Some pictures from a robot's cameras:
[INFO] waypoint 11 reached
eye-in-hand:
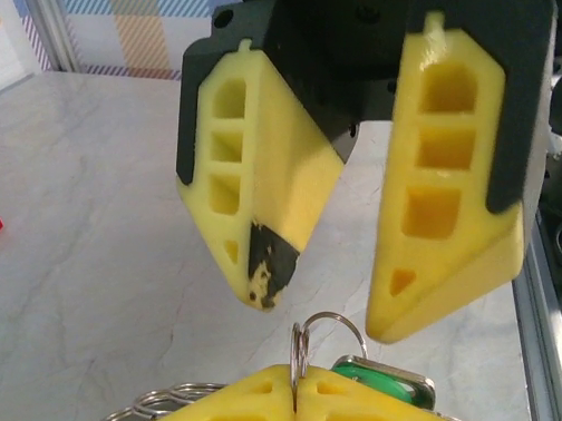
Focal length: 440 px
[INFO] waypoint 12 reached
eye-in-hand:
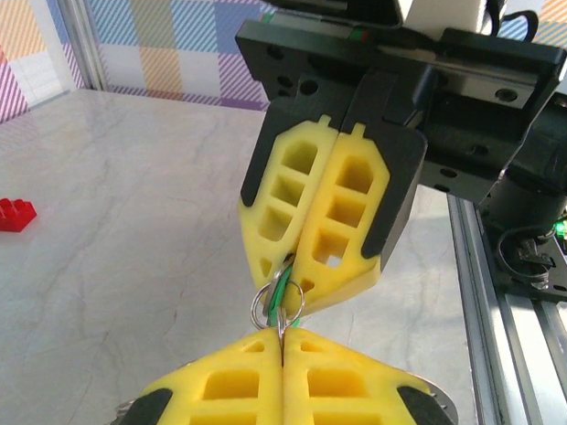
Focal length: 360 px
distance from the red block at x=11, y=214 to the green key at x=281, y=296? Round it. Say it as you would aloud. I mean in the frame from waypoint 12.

fifteen inches

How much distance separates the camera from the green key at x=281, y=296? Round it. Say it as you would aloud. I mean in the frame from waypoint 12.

four inches

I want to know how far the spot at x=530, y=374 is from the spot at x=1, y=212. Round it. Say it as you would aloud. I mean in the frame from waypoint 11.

nineteen inches

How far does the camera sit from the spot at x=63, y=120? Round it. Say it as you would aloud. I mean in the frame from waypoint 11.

twenty-four inches

